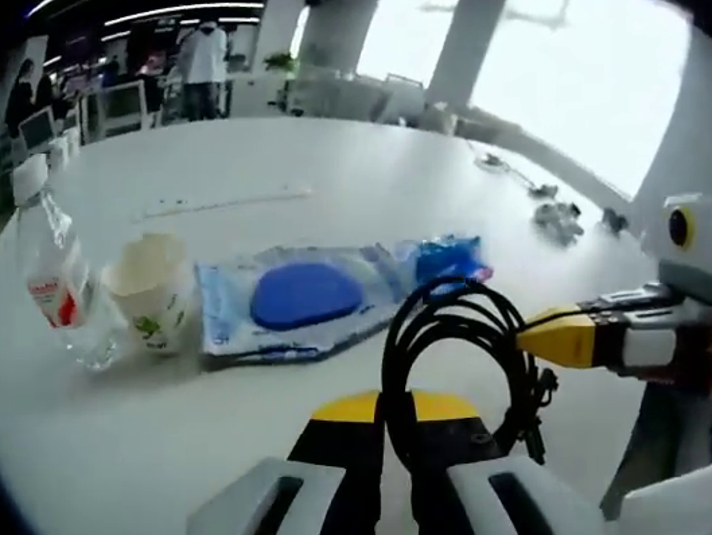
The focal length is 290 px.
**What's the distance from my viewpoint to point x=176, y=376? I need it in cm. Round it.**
about 19 cm

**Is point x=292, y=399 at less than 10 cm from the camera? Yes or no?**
no

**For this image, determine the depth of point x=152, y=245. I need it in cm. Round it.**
about 19 cm

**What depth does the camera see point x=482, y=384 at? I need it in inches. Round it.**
about 9 in

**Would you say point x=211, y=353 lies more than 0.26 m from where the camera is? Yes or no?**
no

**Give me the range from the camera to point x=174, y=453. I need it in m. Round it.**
about 0.14 m

